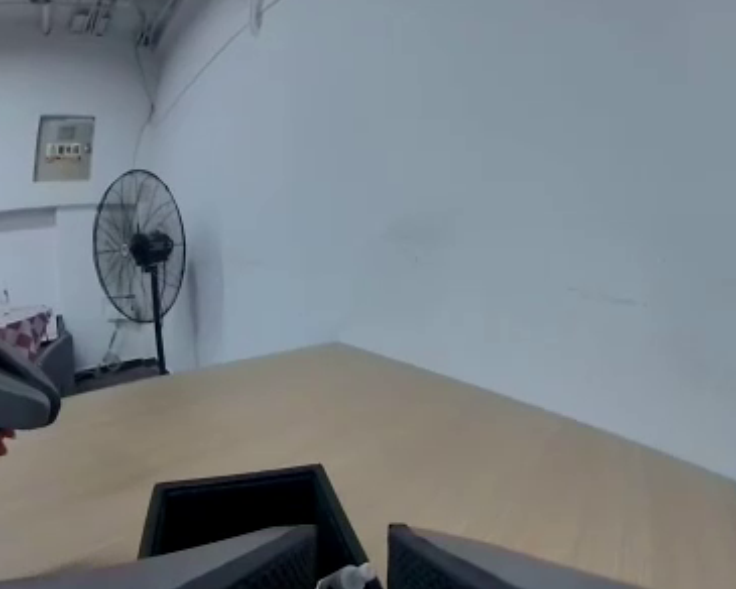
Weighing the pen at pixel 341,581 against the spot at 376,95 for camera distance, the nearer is the pen at pixel 341,581.
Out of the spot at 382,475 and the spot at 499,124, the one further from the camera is the spot at 499,124.
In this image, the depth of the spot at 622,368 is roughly 17.4 inches.
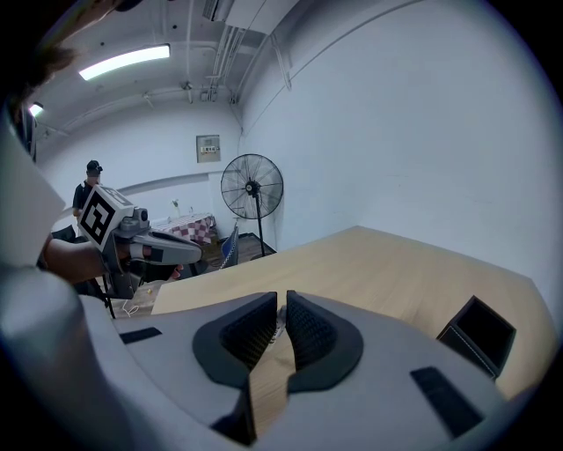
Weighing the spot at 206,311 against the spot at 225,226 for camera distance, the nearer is the spot at 206,311.
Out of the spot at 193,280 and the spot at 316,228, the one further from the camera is the spot at 316,228.
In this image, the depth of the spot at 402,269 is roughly 12.4 inches.
